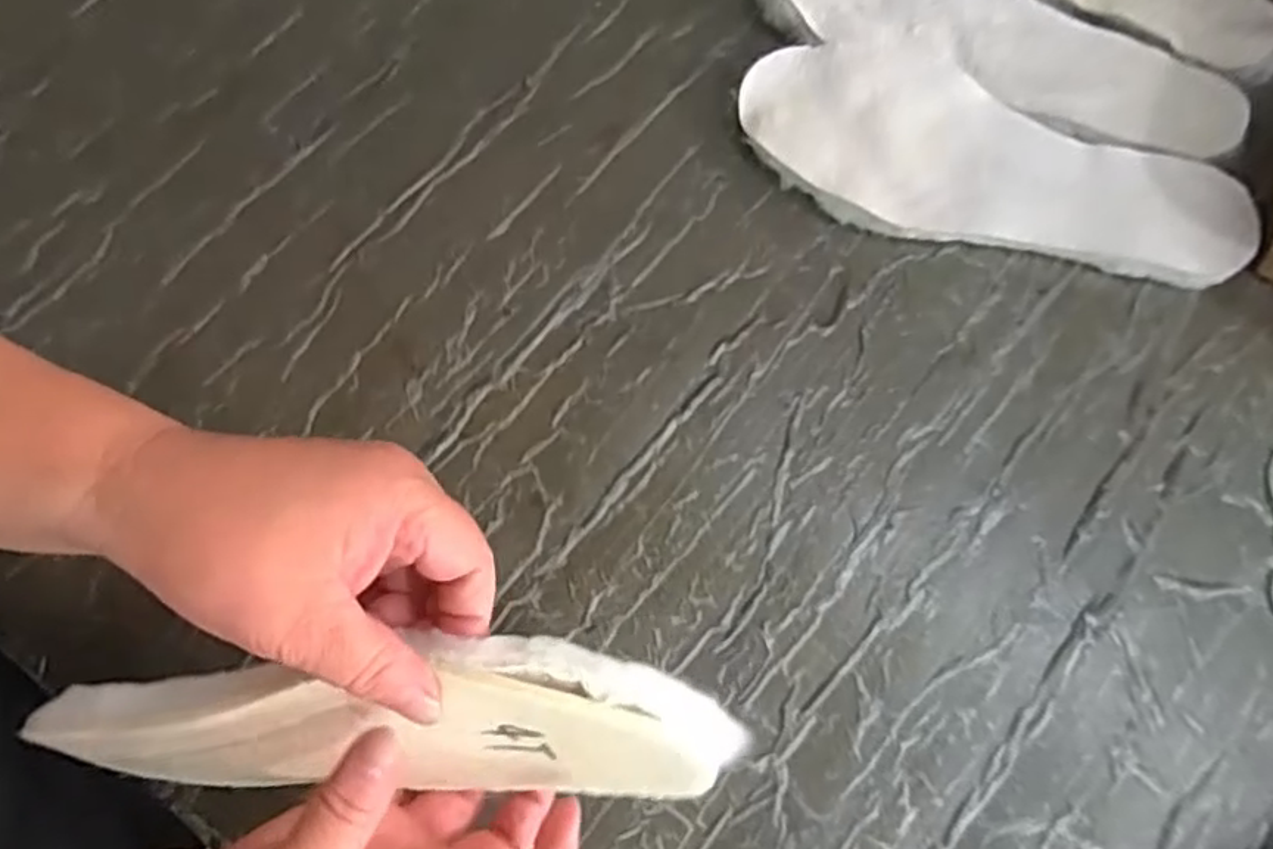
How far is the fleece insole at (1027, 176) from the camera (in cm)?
45.7
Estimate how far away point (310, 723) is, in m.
0.304
